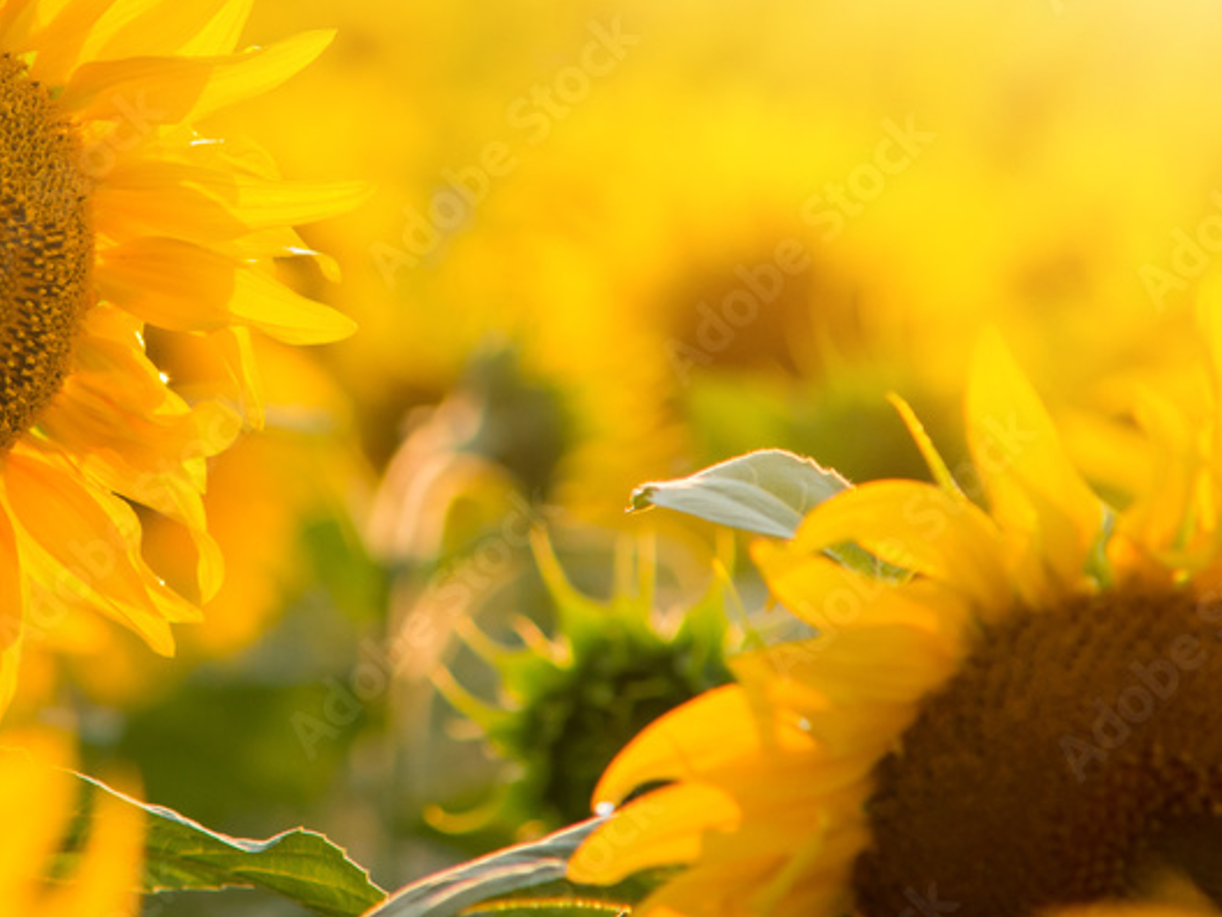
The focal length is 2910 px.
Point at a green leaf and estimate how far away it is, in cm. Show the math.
Pixel: (748, 492)
Edge pixels: (630, 499), (850, 487)
Size in the image = √((850 - 630)² + (499 - 487)²) = 220 px
Real size ≈ 4.7 cm
Depth = focal length × real size / size in the image = 2910 × 4.7 / 220 = 62.2 cm
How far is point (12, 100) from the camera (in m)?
0.685
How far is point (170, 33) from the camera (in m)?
0.687
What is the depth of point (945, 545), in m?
0.587
